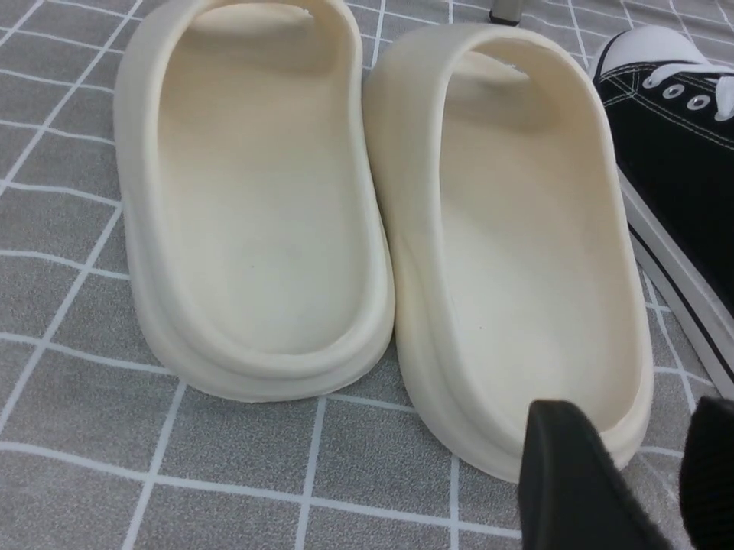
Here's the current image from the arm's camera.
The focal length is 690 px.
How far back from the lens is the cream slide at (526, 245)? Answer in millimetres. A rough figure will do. Close to 294 millimeters.
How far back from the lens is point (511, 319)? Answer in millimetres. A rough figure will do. Close to 264 millimeters.
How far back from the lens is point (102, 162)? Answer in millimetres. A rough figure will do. Close to 313 millimeters.
